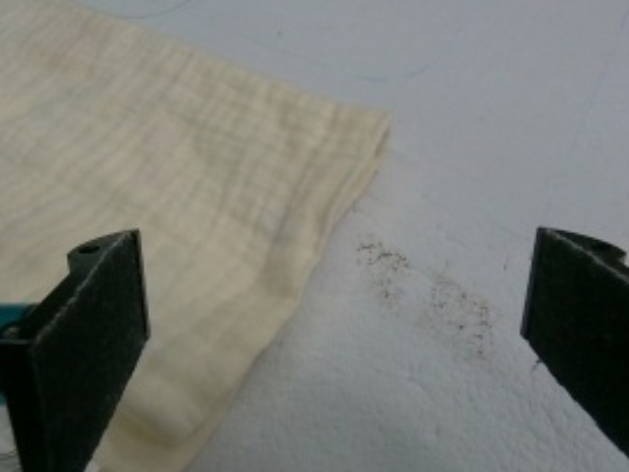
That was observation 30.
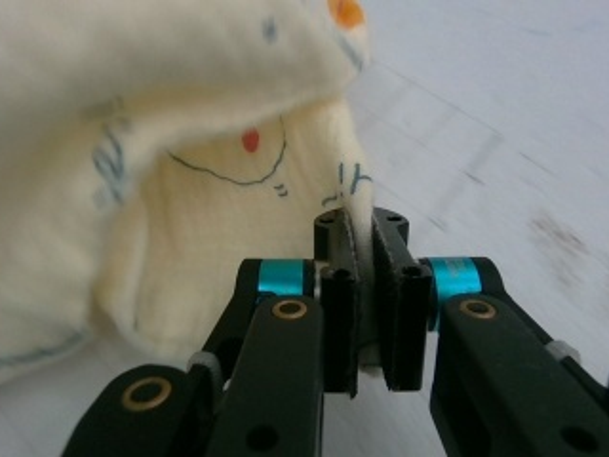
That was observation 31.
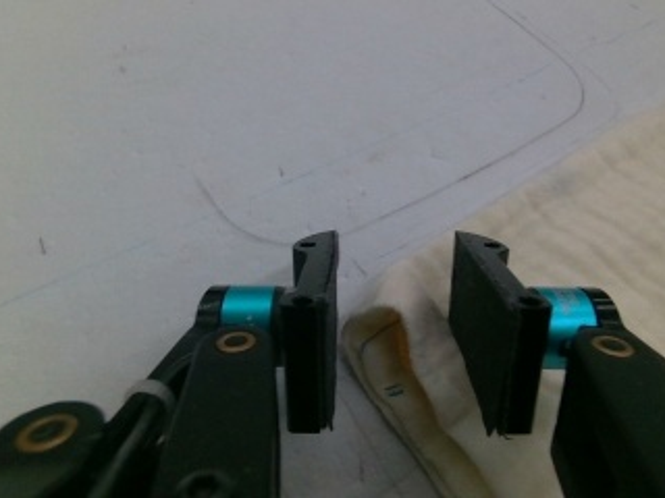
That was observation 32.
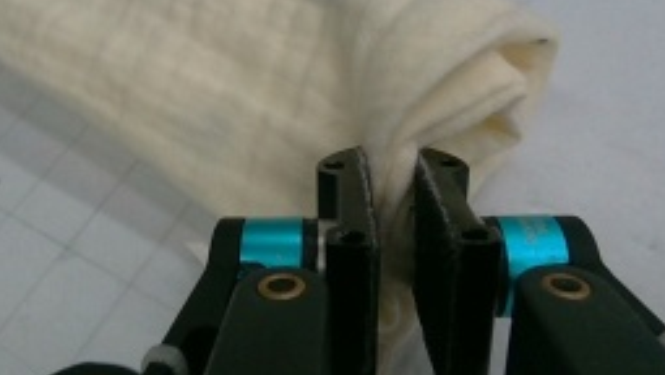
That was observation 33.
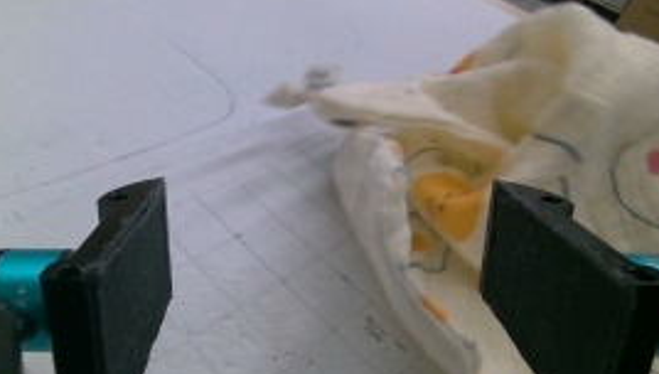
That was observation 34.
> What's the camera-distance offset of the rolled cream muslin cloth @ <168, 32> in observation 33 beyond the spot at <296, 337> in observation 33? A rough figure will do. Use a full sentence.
Compared with the spot at <296, 337> in observation 33, the rolled cream muslin cloth @ <168, 32> in observation 33 is farther from the lens by 7 centimeters.
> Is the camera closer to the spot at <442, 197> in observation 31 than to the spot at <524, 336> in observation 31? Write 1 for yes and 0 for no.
0
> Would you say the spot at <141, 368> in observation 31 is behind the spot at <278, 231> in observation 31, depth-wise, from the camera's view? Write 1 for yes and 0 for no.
0
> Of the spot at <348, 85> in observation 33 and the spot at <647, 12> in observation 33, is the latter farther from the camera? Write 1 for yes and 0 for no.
1
